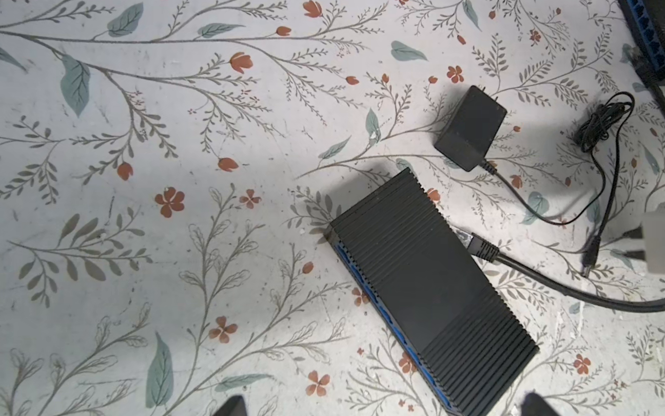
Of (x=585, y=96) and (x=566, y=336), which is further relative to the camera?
(x=585, y=96)

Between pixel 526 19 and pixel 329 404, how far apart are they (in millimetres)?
360

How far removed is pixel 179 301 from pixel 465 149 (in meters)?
0.207

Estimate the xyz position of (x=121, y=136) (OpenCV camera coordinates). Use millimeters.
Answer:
(-127, -41, 236)

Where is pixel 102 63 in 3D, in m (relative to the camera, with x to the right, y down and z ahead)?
(-0.144, -0.086, 0.249)

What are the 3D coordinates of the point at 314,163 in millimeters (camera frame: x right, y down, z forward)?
(-11, -29, 248)

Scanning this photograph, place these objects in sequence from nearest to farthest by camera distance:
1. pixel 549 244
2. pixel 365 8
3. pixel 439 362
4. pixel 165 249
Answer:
pixel 439 362 → pixel 165 249 → pixel 549 244 → pixel 365 8

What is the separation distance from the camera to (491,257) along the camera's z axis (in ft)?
0.763

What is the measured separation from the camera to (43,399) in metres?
0.193

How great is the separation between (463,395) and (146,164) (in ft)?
0.755

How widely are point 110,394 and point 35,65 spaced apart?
0.188 m

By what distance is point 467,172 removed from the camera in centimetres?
26.2

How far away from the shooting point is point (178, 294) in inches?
8.42

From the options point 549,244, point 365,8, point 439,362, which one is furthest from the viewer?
point 365,8

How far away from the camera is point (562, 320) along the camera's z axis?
237 millimetres

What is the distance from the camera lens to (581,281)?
24.8cm

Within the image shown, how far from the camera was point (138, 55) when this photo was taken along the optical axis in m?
0.254

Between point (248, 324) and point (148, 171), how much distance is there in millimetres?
107

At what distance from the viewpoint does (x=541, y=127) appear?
0.936 feet

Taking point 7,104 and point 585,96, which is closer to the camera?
point 7,104

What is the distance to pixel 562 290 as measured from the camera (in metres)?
0.237

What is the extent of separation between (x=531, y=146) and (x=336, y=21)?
0.626 feet

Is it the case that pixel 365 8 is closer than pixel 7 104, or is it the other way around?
pixel 7 104
